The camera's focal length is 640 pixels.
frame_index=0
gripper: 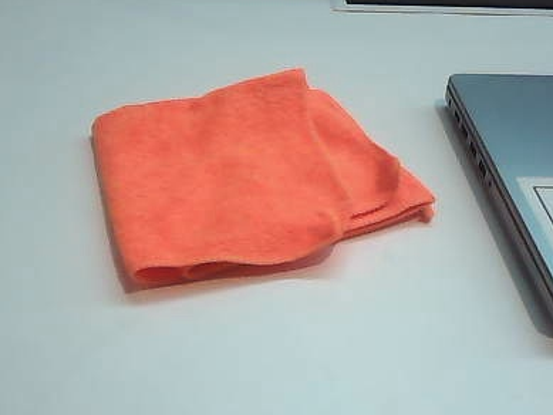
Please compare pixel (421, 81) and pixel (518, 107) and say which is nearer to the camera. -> pixel (518, 107)
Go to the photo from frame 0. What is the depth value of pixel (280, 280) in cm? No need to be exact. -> 30
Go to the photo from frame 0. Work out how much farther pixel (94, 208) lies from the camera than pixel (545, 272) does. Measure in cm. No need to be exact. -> 6
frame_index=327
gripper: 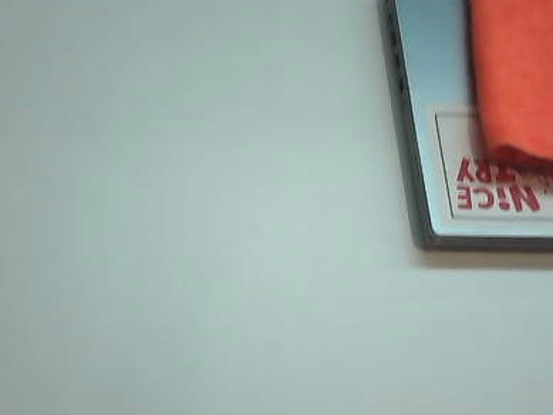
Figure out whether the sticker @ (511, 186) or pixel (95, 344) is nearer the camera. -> pixel (95, 344)
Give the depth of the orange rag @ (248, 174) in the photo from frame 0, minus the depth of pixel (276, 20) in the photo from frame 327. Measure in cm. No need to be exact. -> -12
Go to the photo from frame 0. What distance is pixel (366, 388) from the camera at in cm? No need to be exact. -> 25
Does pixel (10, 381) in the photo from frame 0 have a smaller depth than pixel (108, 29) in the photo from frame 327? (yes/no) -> Yes
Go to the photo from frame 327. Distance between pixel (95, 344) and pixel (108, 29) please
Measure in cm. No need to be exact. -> 23
